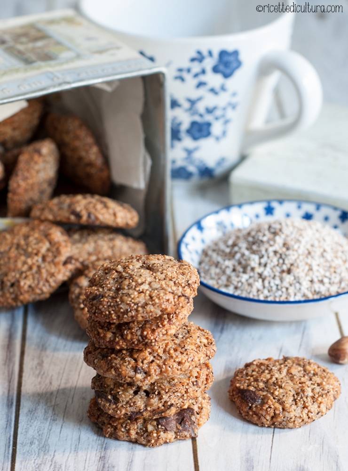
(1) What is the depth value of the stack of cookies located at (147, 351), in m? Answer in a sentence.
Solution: The range from the camera to the stack of cookies located at (147, 351) is 0.41m.
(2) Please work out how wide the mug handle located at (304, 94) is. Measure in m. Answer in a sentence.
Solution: The true width of the mug handle located at (304, 94) is 0.04m.
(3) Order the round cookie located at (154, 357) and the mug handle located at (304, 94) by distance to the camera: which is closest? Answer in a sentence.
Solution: Between the round cookie located at (154, 357) and the mug handle located at (304, 94), the one more in the foreground is the round cookie.
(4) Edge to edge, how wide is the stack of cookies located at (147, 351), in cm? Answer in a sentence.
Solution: From the image, the width of the stack of cookies located at (147, 351) is estimated at 6cm.
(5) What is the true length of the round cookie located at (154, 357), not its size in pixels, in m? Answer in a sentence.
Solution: A ruler laid along the round cookie located at (154, 357) would read about 0.06m.
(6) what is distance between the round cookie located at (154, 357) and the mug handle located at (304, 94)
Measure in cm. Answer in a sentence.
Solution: The round cookie located at (154, 357) and the mug handle located at (304, 94) are 23cm apart.
